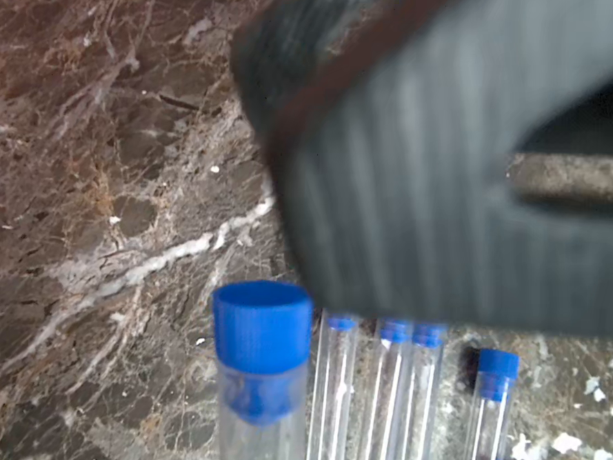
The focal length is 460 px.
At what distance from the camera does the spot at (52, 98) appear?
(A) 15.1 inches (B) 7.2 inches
(B) 7.2 inches
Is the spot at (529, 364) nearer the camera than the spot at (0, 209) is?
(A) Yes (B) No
(B) No
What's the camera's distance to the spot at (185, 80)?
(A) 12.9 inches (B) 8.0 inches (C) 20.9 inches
(B) 8.0 inches
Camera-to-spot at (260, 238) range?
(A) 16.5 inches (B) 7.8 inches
(B) 7.8 inches
